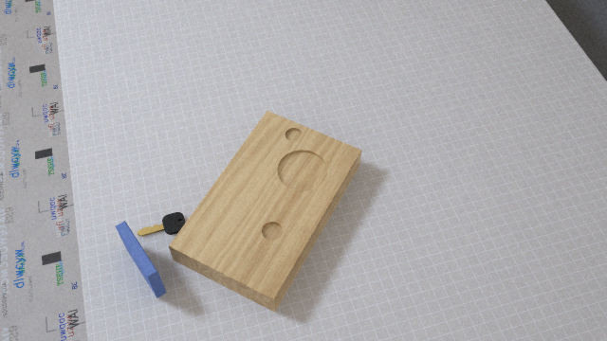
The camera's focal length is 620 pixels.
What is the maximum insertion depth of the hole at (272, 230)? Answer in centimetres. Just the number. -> 0.3
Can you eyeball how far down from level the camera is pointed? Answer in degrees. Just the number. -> 56
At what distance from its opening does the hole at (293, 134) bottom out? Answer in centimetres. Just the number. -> 0.4
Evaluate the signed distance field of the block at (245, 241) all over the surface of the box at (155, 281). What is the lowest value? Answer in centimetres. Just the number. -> 1.8
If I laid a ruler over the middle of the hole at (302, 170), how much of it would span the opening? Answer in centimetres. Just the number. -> 4.3
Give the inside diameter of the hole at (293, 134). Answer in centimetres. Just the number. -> 1.5
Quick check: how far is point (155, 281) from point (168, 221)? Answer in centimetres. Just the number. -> 7.0
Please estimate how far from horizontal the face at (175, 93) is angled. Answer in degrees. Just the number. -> 0
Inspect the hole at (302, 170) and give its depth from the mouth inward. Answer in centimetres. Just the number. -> 0.4
